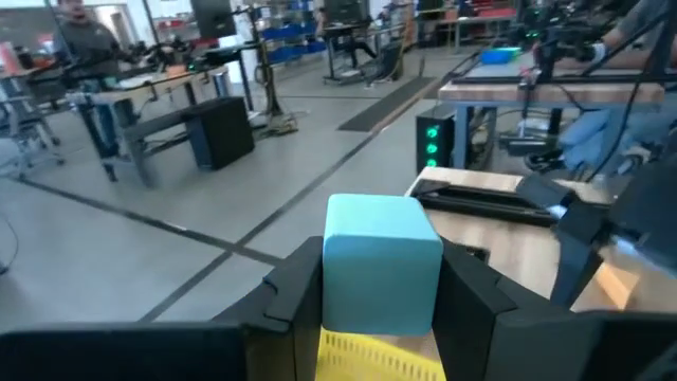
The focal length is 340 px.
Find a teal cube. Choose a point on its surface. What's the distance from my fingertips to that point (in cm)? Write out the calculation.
Where the fingertips would meet: pixel (372, 253), depth ~ 11.0 cm
Teal cube: pixel (378, 262), depth ~ 8.5 cm
Forward = object depth - fingertip depth = 8.5 - 11.0 = -2.5 cm
Right of the fingertips ~ -0.1 cm
Down from the fingertips ~ -0.2 cm
Total distance = sqrt(forward**2 + right**2 + down**2) = sqrt((-2.5)**2 + (-0.1)**2 + (-0.2)**2) = 2.5 cm
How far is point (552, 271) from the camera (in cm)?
46.3
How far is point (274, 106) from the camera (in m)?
4.655
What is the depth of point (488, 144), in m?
2.582
